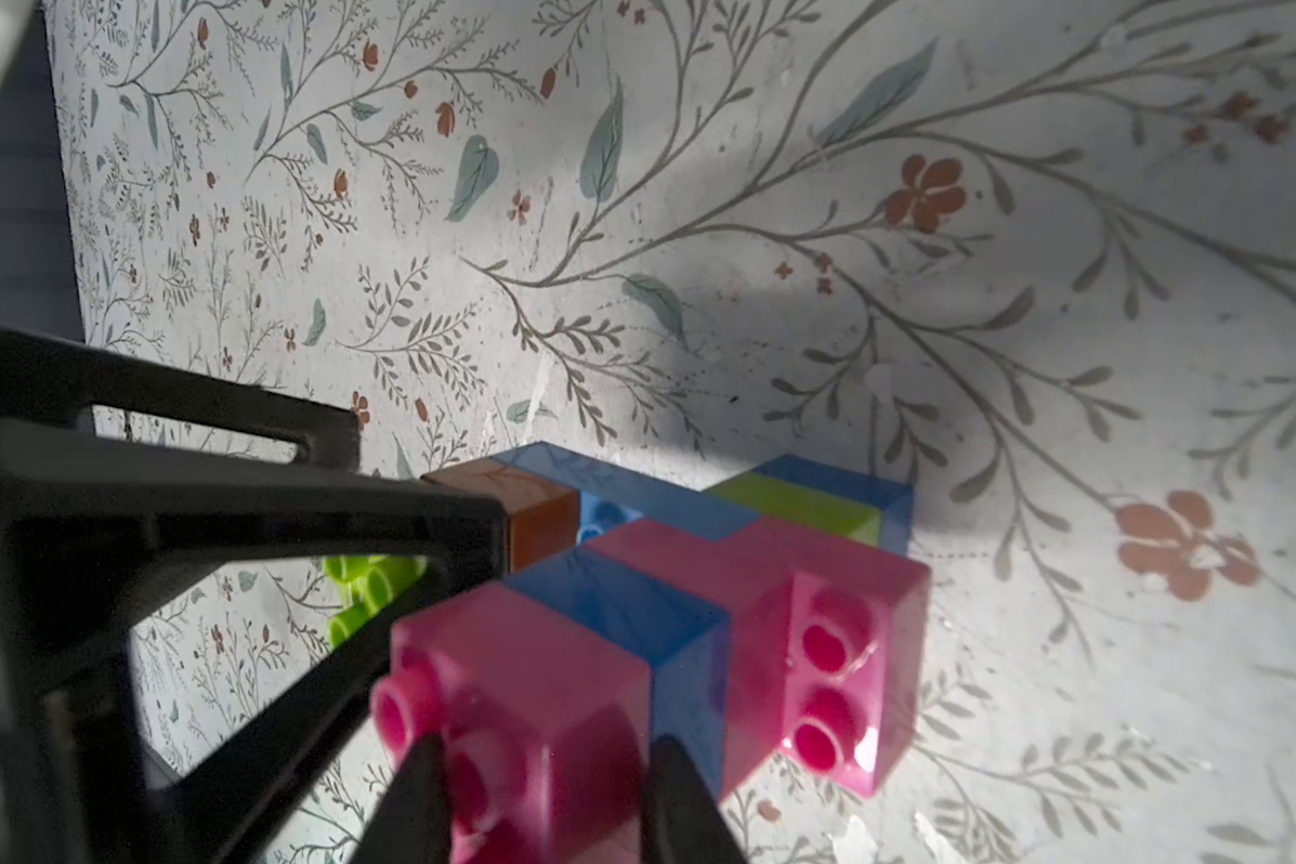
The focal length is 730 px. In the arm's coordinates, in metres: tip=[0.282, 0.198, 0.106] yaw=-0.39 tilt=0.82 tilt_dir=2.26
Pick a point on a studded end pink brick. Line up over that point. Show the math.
Studded end pink brick: pixel (516, 667)
Where the gripper would land: (563, 773)
Offset right in the picture ≈ -0.004 m
Offset up in the picture ≈ 0.015 m
Picture right, in the arm's axes = (cos(yaw), sin(yaw)) = (cos(-0.39), sin(-0.39)) = (0.925, -0.380)
Picture up, in the arm's axes = (-sin(yaw), cos(yaw)) = (0.380, 0.925)
Move = offset right · picture right + offset up · picture up = -0.004 · (0.925, -0.380) + 0.015 · (0.380, 0.925) = (0.002, 0.015) m
Target = tip + move = (0.282, 0.198) + (0.002, 0.015) = (0.284, 0.213) m
Length of the move = √(0.002² + 0.015²) = 0.015 m
Already lined up (within 0.02 m)? 0.015 < 0.02, so yes
